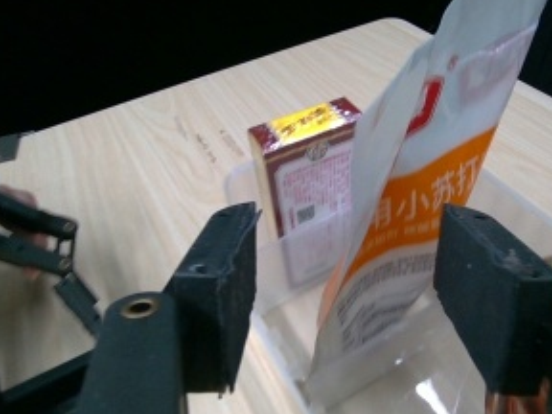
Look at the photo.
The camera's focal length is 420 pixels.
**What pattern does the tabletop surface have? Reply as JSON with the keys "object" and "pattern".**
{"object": "tabletop", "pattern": "wood grain"}

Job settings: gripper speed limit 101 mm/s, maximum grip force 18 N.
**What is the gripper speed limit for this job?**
The gripper speed limit is 101 mm/s.

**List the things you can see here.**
Pouch, small box, clear plastic bin, wooden table, black gripper

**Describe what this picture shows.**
Black gripper jaws are positioned around a white and orange pouch standing in a clear plastic bin beside a small dark red box on a light wooden table.

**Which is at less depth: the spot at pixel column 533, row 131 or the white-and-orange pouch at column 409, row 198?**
the white-and-orange pouch at column 409, row 198

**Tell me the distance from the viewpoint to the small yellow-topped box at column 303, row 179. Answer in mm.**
roughly 224mm

